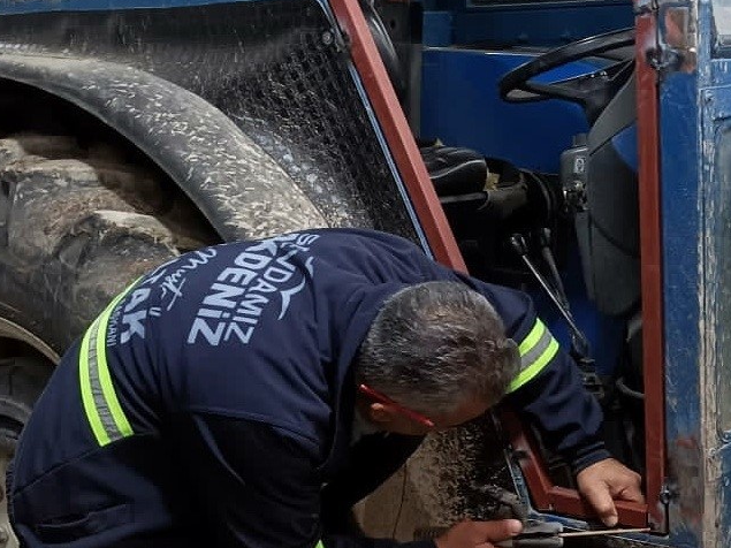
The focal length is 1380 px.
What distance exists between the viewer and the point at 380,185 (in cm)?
221

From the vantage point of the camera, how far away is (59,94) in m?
2.38

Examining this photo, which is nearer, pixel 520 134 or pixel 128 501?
pixel 128 501

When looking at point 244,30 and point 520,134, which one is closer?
point 244,30

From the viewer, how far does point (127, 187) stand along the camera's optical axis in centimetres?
247

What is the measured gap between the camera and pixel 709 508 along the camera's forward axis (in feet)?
6.42

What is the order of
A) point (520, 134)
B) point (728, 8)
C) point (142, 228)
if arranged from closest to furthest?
point (728, 8) → point (142, 228) → point (520, 134)

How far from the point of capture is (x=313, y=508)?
6.32 feet

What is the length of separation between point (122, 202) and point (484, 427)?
74 cm

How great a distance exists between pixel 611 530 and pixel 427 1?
1.78 m

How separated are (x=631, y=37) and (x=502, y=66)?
2.53 ft

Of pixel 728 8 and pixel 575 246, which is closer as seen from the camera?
pixel 728 8

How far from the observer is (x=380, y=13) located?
328 centimetres

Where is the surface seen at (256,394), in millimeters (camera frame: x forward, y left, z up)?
(1855, 141, -156)

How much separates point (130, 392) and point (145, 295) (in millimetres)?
140

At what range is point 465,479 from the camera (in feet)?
7.18

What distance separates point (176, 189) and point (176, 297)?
54 cm

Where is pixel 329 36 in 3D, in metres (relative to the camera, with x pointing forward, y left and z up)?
(2.16, 0.06, 0.37)

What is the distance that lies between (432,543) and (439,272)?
0.40 metres

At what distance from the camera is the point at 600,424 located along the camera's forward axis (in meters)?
2.11

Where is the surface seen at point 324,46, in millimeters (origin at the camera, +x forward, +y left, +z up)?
(2180, 66, 360)

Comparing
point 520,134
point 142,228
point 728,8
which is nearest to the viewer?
point 728,8

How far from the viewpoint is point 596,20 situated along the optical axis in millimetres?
3219
